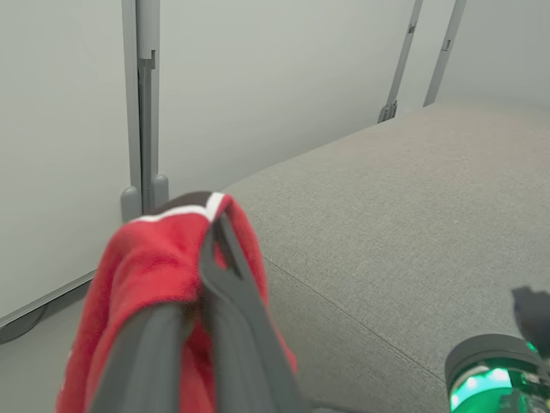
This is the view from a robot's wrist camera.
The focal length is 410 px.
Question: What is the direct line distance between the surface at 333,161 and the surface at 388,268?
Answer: 26.7 centimetres

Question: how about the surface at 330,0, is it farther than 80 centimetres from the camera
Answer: Yes

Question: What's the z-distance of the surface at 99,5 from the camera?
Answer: 57.6 centimetres

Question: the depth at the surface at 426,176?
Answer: 66.4 centimetres

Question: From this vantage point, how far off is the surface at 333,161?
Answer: 70.3 centimetres

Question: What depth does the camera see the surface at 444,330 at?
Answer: 42.4 centimetres

